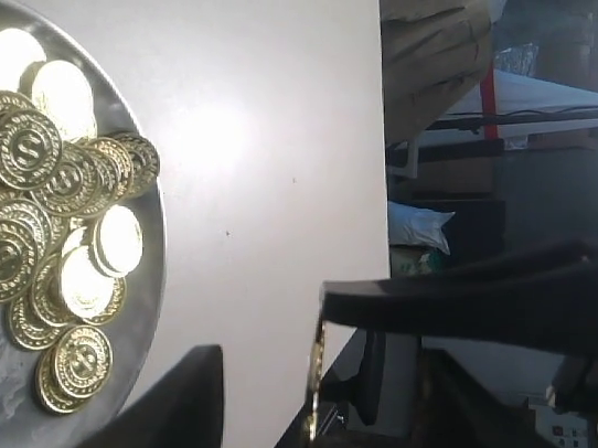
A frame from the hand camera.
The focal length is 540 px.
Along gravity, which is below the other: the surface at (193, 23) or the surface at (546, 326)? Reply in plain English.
It's the surface at (193, 23).
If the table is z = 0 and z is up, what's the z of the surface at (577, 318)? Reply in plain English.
It's 21.7 centimeters up.
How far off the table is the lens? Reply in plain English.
It's 20.5 centimeters up.
